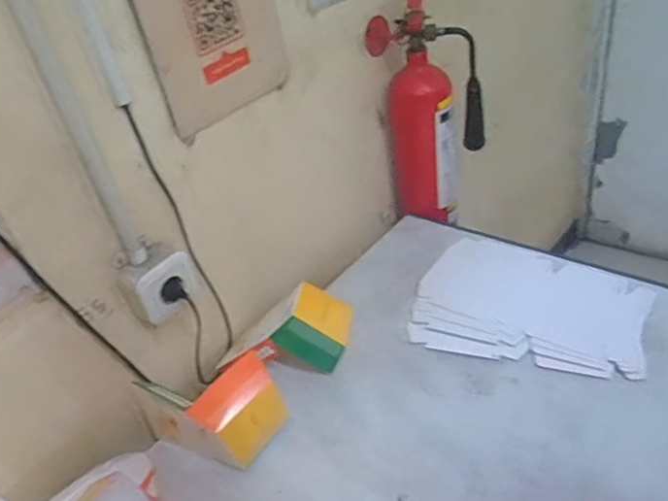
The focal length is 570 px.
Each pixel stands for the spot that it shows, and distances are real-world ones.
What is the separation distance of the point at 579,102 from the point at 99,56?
1.62 m

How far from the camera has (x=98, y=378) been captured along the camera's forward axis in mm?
719

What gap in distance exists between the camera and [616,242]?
2.04 metres

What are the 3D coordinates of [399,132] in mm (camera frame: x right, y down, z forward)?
(123, -221, 1058)

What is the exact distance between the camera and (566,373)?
74.6 cm

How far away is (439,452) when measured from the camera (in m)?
0.68

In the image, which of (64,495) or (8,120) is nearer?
(8,120)

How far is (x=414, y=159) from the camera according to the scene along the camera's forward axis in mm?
1087

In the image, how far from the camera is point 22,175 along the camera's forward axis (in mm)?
587

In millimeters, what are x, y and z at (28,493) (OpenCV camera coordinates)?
(-373, 297, 693)

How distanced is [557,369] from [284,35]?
1.959 feet

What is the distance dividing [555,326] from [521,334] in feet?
0.16

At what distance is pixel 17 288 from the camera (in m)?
0.62

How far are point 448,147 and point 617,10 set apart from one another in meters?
0.85

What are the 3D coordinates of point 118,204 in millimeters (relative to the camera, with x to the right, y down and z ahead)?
(-258, -55, 681)

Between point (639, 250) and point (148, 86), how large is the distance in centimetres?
188.5

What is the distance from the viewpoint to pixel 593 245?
2082mm

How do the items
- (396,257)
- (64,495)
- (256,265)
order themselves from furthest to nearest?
(396,257)
(256,265)
(64,495)

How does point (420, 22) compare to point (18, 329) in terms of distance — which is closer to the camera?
point (18, 329)

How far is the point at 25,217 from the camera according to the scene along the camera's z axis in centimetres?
60.0

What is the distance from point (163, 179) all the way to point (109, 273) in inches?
5.30

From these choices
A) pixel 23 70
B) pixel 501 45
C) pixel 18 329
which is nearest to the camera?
pixel 23 70
